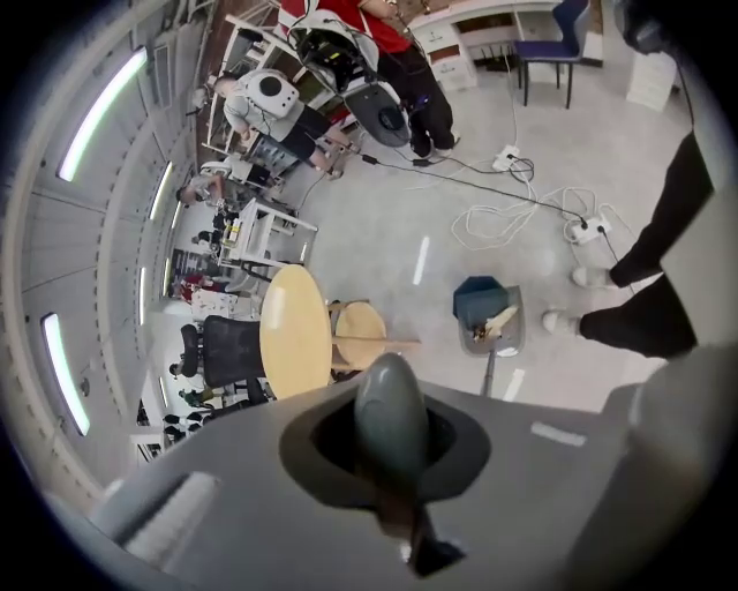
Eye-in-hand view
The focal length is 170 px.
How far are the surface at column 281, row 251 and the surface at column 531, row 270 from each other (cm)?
Approximately 289.9 cm.
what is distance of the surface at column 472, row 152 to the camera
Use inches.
Close to 35.7 in.
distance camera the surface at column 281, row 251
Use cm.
That's 250.1 cm.
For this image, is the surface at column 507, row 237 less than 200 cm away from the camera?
yes
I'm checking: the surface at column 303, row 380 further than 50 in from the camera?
no
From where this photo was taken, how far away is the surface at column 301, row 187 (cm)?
I'd say 246.6 cm.
